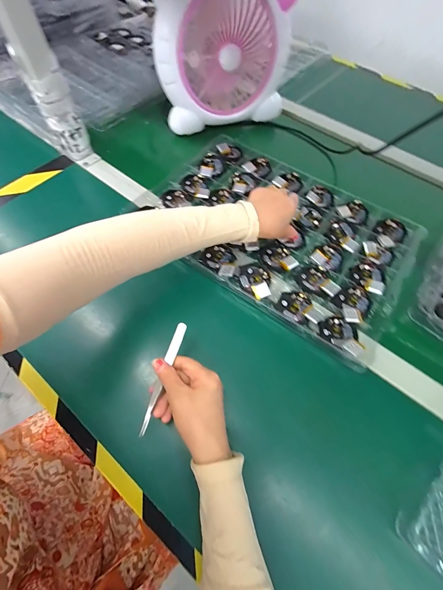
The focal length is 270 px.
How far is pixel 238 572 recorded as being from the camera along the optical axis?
221 millimetres

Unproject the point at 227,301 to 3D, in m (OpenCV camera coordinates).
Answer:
(0.009, 0.011, 0.434)

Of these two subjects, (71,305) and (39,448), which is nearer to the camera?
(71,305)

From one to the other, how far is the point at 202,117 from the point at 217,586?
707mm

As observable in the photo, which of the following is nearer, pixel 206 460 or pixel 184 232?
pixel 206 460

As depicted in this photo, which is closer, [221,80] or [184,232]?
[184,232]

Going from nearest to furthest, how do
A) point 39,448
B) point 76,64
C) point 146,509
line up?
point 146,509
point 39,448
point 76,64

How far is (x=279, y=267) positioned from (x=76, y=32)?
0.905 meters

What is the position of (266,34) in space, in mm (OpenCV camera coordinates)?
(83, -483, 499)

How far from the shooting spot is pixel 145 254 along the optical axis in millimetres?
294

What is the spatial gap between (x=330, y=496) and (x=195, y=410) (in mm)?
267

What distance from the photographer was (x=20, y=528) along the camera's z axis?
22.3cm

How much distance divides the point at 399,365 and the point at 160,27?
664 mm

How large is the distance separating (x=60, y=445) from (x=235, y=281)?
40.1 centimetres

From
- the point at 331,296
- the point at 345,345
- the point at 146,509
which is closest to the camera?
the point at 146,509

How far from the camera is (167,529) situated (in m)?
0.278

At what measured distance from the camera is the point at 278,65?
1.789ft

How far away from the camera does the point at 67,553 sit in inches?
13.13

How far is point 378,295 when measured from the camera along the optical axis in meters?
0.407

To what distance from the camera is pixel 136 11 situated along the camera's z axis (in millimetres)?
870

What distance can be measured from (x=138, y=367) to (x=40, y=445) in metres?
0.199

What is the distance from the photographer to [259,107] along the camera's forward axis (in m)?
0.585

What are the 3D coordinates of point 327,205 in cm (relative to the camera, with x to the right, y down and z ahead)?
(19.7, -16.6, 50.0)
